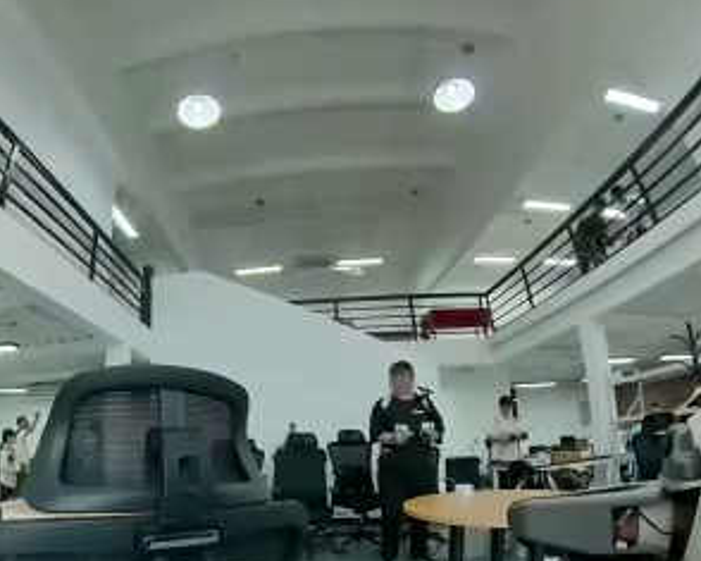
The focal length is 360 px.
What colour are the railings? The railings are black.
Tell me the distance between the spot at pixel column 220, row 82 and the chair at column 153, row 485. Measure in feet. 18.5 feet.
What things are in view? There are office chairs, a round table, several people, ceiling lights, railings and a white pillar.
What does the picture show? It shows a bright, high-ceilinged office with a railed upper level, where a person in dark clothes stands among chairs and tables.
